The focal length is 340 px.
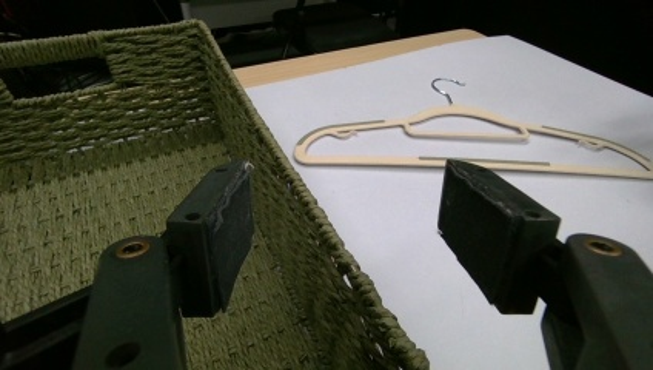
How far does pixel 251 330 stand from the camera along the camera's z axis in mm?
229

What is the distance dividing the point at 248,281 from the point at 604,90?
0.615 m

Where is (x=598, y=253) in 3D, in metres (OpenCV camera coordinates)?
(0.054, 0.014, 0.066)

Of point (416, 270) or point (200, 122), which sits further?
point (200, 122)

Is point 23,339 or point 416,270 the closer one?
point 23,339

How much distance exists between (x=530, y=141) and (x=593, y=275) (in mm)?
422

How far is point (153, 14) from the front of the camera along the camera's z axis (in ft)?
5.403

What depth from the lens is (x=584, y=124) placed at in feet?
1.489

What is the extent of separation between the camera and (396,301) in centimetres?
25.6

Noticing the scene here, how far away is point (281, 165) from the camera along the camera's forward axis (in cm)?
18.5

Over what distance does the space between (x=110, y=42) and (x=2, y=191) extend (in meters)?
0.170

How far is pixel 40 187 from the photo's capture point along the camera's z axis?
311 millimetres

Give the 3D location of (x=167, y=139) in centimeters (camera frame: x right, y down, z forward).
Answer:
(-17.7, -5.1, 36.9)

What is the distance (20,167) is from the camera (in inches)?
12.85

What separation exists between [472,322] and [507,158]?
8.77 inches

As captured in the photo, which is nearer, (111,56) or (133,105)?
(111,56)

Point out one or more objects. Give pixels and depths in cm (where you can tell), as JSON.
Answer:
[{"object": "hanger", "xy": [462, 145]}, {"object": "basket", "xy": [270, 154], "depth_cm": 20.0}]

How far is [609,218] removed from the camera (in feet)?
1.095
